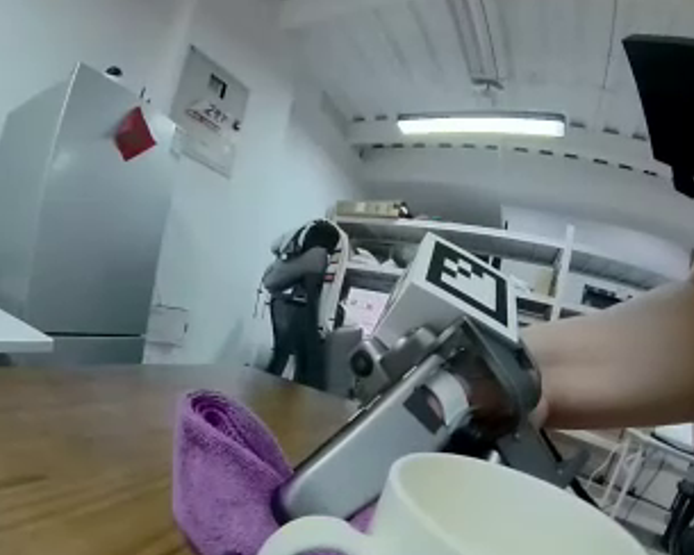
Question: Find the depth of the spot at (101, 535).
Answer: The camera is 0.113 m from the spot at (101, 535).

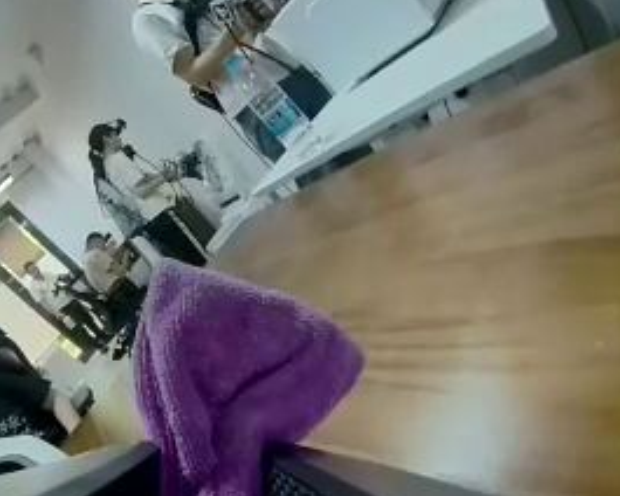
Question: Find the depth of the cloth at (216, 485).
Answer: The camera is 0.085 m from the cloth at (216, 485).

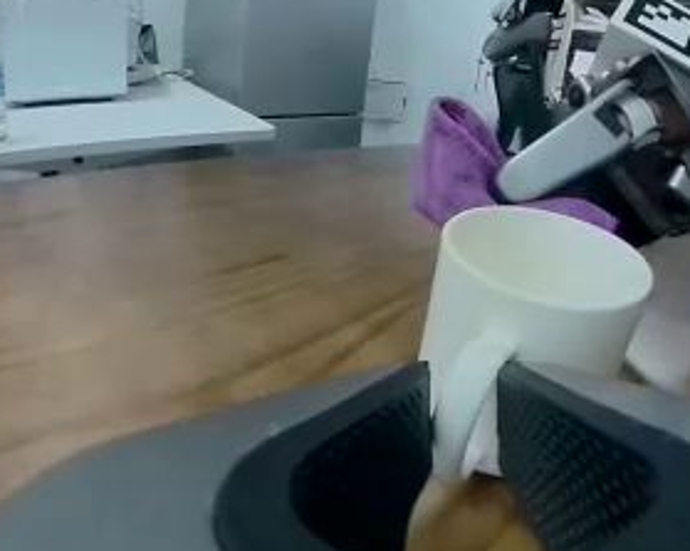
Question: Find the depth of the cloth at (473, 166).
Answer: The camera is 0.183 m from the cloth at (473, 166).

